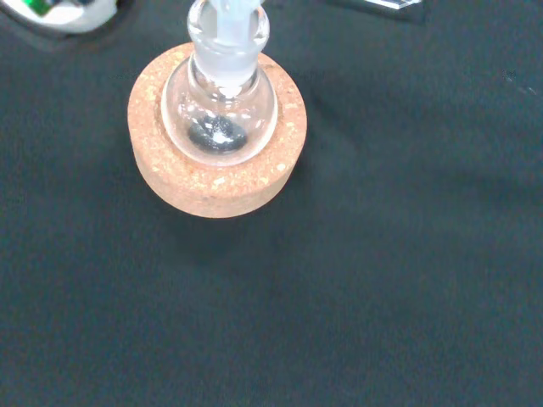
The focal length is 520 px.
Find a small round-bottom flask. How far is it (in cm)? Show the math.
Position in the image: (219, 99)
Opposite edges: (166, 83), (270, 83)
Size in the image = 270 - 166 = 104 px
Physical size ≈ 4.3 cm
Distance = focal length · physical size / size in the image = 520 · 4.3 / 104 = 21.5 cm
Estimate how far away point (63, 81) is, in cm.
25.1
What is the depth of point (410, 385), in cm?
22.9
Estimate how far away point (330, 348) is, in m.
0.23
